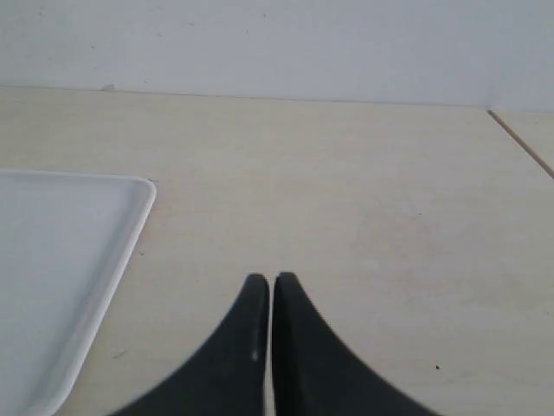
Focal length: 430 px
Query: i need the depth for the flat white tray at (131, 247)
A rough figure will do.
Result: approximately 15 in
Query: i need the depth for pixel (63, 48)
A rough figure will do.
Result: approximately 24 in
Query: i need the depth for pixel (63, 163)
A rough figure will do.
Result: approximately 19 in
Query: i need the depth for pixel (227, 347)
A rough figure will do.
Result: approximately 3 in
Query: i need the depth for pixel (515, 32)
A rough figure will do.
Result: approximately 23 in
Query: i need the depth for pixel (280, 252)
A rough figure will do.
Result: approximately 15 in
